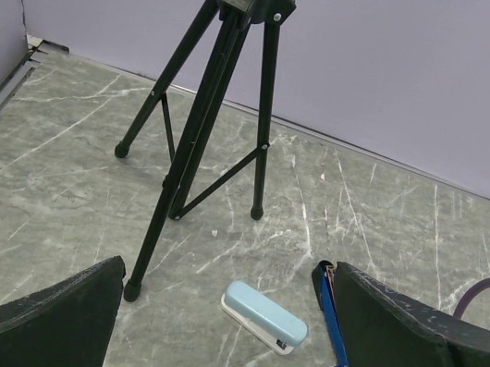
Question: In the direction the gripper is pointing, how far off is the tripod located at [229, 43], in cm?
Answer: Approximately 18.3 cm.

